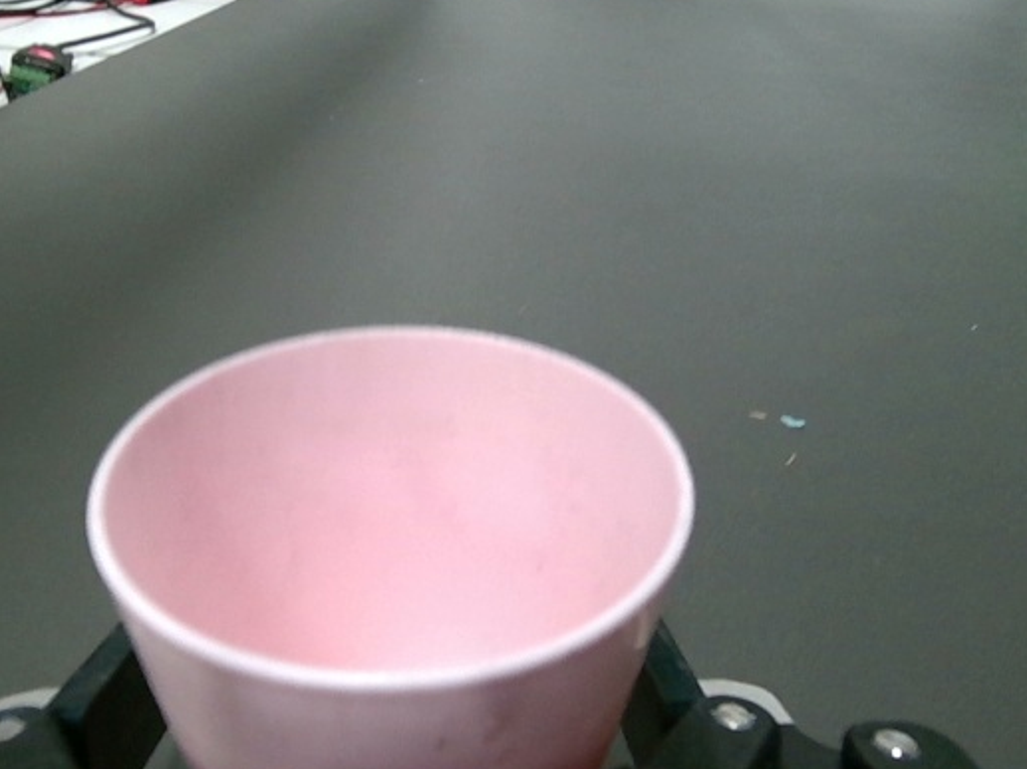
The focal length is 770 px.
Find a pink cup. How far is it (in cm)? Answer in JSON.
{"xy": [386, 549], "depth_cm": 16.0}
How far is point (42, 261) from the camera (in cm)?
31.9
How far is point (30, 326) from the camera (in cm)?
27.7
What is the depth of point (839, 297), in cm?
31.2
